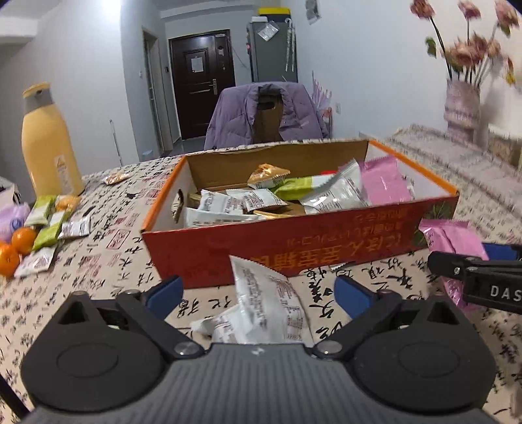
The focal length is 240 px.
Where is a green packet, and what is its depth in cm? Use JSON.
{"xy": [292, 189], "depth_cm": 33.6}
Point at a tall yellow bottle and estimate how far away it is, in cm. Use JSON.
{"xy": [58, 175], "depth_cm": 42.1}
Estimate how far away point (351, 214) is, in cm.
19.3
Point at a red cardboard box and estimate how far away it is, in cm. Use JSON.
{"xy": [292, 245], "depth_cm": 20.3}
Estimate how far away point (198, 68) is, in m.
3.88
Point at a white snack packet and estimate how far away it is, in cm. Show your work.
Location: (212, 202)
Edge pixels: (200, 199), (242, 208)
Apparent size = √((242 - 200)² + (208 - 199)²) = 43 px
Physical size ≈ 5.2 cm
Depth = focal length × physical size / apparent size = 240 × 5.2 / 43 = 29.0 cm
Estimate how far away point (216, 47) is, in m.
3.72
